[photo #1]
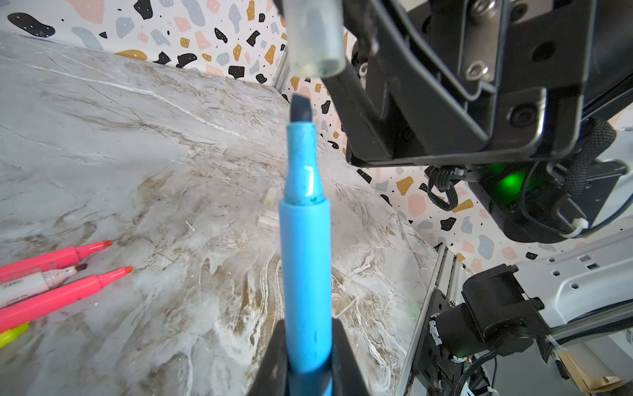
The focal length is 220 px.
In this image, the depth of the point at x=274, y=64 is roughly 75 centimetres.
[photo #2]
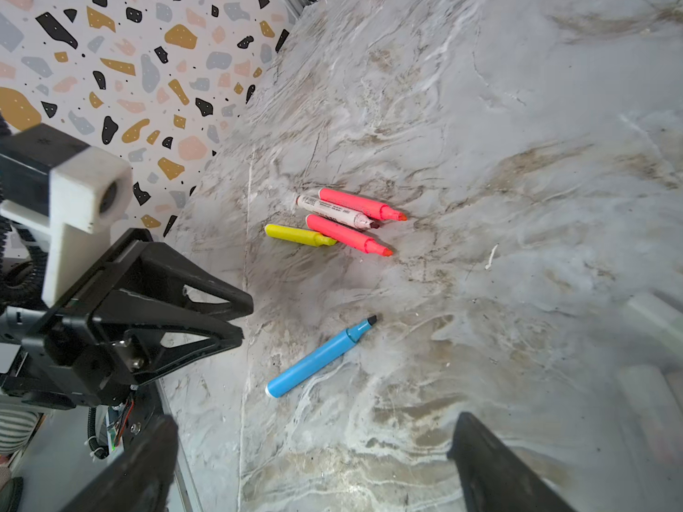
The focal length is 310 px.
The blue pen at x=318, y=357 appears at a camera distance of 27 centimetres.
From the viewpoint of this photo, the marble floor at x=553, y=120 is 25 centimetres away.
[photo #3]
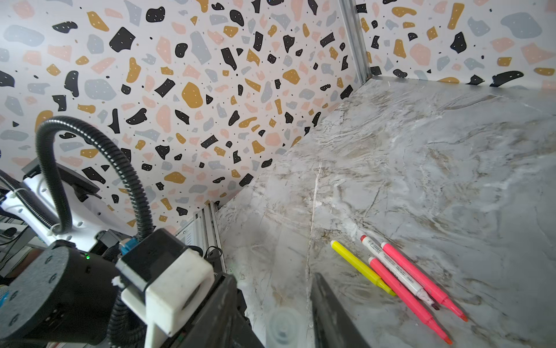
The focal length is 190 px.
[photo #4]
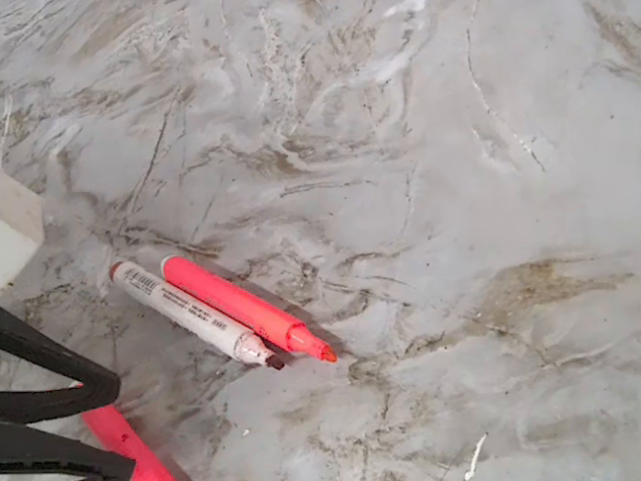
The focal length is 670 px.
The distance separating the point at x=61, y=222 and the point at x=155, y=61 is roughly 12 centimetres.
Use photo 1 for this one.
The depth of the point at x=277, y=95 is 72 centimetres.
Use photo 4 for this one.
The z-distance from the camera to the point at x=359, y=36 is 40 centimetres.
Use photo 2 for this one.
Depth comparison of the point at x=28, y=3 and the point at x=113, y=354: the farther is the point at x=28, y=3.
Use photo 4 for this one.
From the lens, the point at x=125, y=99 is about 48 centimetres away.
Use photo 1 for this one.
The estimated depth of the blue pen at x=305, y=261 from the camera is 6 centimetres.
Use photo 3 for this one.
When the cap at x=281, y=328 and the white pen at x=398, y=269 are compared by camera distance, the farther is the cap.
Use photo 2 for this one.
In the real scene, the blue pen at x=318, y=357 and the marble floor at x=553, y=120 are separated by 25 centimetres, point to point.
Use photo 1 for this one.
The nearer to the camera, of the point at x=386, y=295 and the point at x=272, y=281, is the point at x=272, y=281.
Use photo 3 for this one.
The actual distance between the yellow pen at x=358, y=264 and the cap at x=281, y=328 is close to 17 centimetres.
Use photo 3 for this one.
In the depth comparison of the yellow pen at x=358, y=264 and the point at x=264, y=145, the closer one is the yellow pen at x=358, y=264.
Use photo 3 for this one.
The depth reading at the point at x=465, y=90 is 46 centimetres.
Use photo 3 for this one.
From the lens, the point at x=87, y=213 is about 29 centimetres away.
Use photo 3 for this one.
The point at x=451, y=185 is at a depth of 35 centimetres.
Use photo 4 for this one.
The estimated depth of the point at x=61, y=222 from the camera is 45 centimetres.
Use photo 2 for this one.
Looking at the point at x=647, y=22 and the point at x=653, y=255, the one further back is the point at x=647, y=22.
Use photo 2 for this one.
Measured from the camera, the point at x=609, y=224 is 20 centimetres away.
